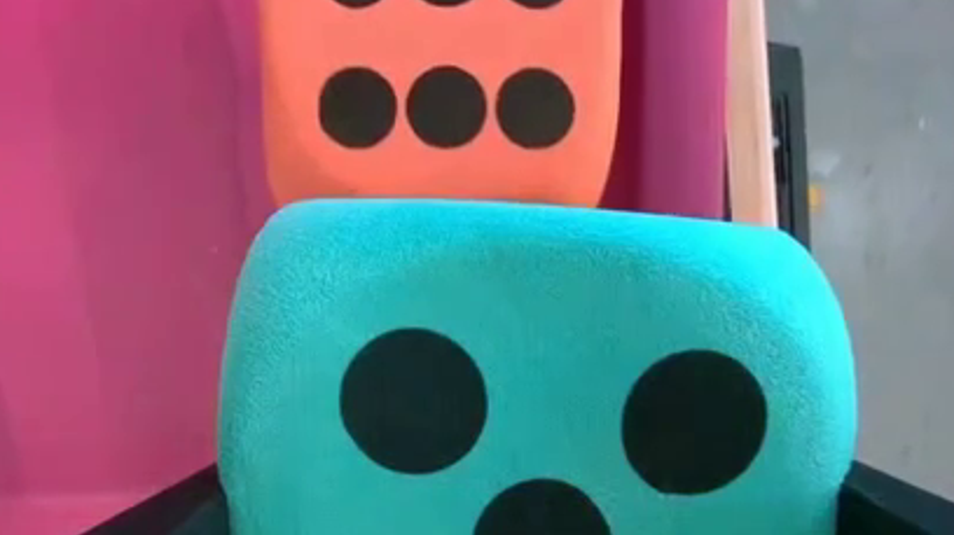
(1) Which side of the fingers is the teal die on, and how far over? Give it in mm.
Solution: 2 to the left
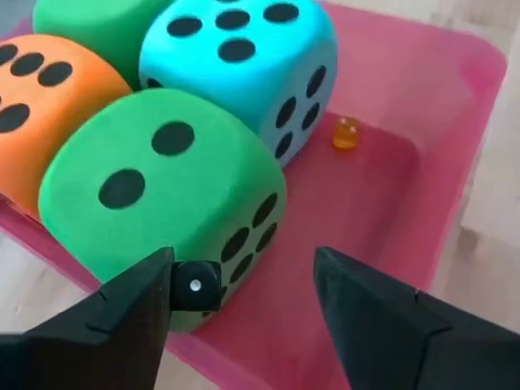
(2) Which side of the fingers is the tiny orange die near (x=346, y=132) on, and how far over? Give it in mm.
Solution: 69 to the right
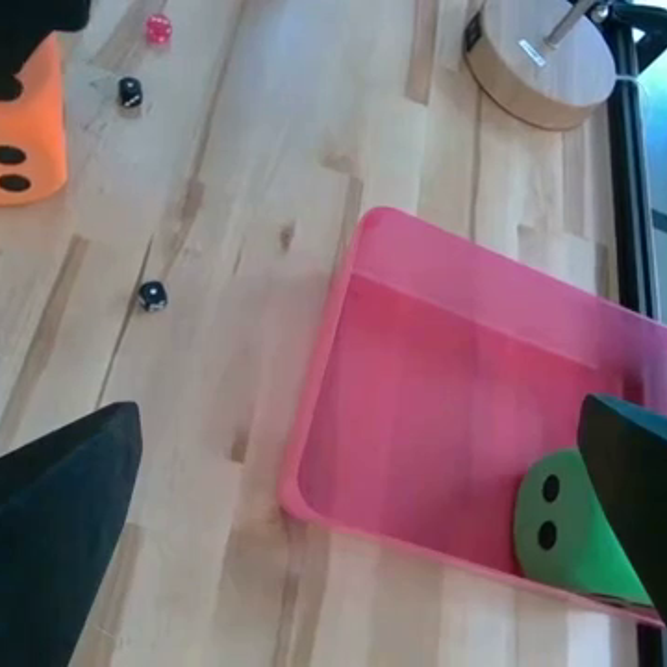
(3) Which side of the fingers is the pink tray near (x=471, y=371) on, and how far over? Give it in mm.
Solution: 94 to the right
